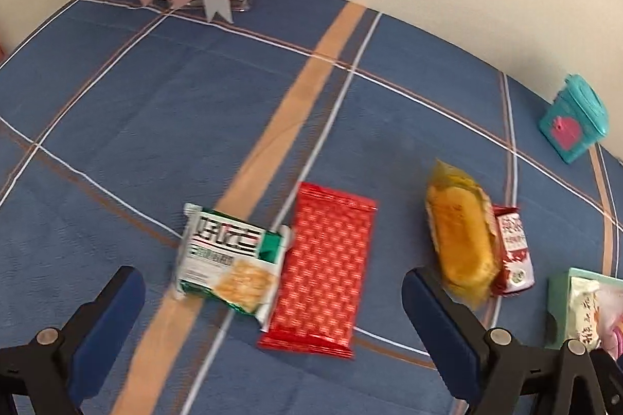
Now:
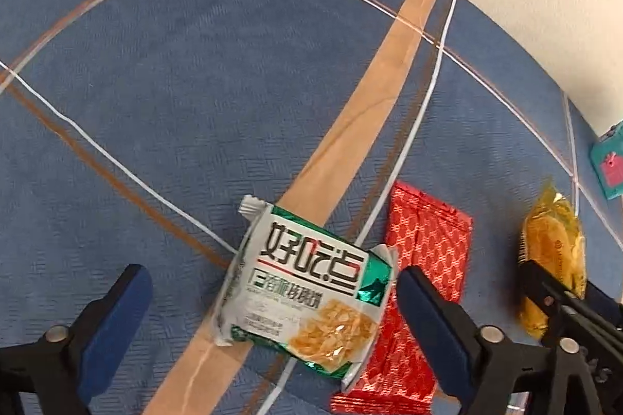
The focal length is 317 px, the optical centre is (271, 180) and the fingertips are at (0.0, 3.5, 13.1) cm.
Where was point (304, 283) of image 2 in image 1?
[221, 251]
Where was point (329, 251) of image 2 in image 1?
[237, 230]
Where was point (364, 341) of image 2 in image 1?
[268, 288]
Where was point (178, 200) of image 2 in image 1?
[152, 214]
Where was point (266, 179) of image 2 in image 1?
[206, 193]
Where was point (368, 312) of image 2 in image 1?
[266, 268]
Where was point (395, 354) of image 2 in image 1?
[304, 304]
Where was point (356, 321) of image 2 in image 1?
[259, 274]
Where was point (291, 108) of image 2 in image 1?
[222, 144]
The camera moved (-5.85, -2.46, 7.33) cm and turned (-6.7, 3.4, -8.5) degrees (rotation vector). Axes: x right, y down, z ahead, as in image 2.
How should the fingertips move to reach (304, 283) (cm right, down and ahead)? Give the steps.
Same point in image 1: (221, 251)
Lens distortion: small
With the camera's turn undone = (221, 251) rotated by (6.7, -3.4, 8.5) degrees = (195, 204)
Shift in x = 195 - 304 = -109 px
Pixels from centre = 195 - 271 = -76 px
Depth = (focal length * move right - pixels from centre * move ahead) / shift = (317 * (-5.85) - (-76) * 7.33) / (-109) = (-1854.45 - (-557.08)) / (-109) = -1297.37 / (-109) = 11.9 cm
Right of the camera ~ 1.3 cm
Down from the camera ~ 4.0 cm
Offset = (right, down, depth) - fingertips = (1.3, 4.0, 11.9) - (0.0, 3.5, 13.1) = (1.3, 0.5, -1.2) cm
Would the fingertips close on that exact spot? yes
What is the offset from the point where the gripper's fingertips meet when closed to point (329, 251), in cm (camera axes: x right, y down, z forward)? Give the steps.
Same point in image 1: (237, 230)
Lens distortion: small
With the camera's turn undone = (237, 230) rotated by (6.7, -3.4, 8.5) degrees = (214, 186)
Shift in x = 214 - 329 = -115 px
Pixels from centre = 214 - 271 = -57 px
Depth = (focal length * move right - pixels from centre * move ahead) / shift = (317 * (-5.85) - (-57) * 7.33) / (-115) = (-1854.45 - (-417.81)) / (-115) = -1436.64 / (-115) = 12.5 cm
Right of the camera ~ 2.4 cm
Down from the camera ~ 2.9 cm
Offset = (right, down, depth) - fingertips = (2.4, 2.9, 12.5) - (0.0, 3.5, 13.1) = (2.4, -0.6, -0.6) cm
Would the fingertips close on that exact spot? maybe
